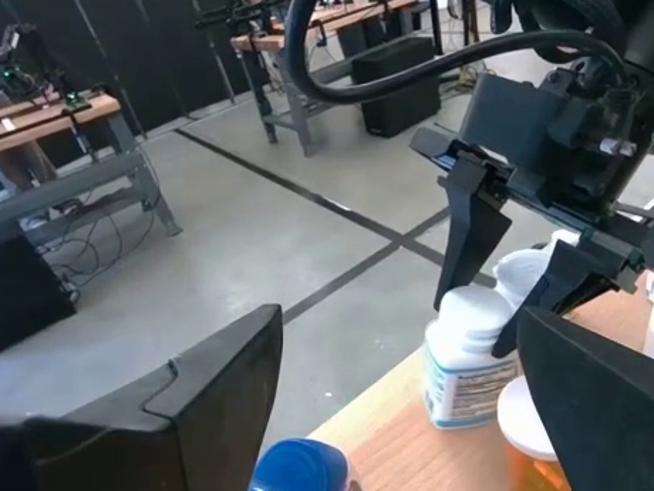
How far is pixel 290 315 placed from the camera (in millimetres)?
1995

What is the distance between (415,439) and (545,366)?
0.21 meters

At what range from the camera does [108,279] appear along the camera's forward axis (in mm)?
2628

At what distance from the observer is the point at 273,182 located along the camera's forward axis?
3.25m

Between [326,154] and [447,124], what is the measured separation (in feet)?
3.12

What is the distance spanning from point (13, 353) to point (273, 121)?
8.320ft

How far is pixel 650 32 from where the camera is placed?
197 millimetres

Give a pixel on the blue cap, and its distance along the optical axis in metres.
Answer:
(302,471), 0.198 metres

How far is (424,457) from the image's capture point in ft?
0.88

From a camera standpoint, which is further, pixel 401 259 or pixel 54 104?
pixel 54 104

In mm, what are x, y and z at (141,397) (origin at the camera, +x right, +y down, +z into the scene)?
(-25, 21, 65)

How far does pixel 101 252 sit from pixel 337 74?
2193mm

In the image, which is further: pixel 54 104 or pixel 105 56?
pixel 105 56

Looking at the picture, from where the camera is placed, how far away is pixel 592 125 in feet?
0.62

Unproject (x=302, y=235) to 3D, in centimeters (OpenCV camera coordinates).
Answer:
(-12.8, -5.4, 253.8)

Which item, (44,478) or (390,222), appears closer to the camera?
(44,478)

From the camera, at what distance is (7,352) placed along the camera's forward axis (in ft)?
7.40

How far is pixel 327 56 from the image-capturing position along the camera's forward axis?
153.46 inches
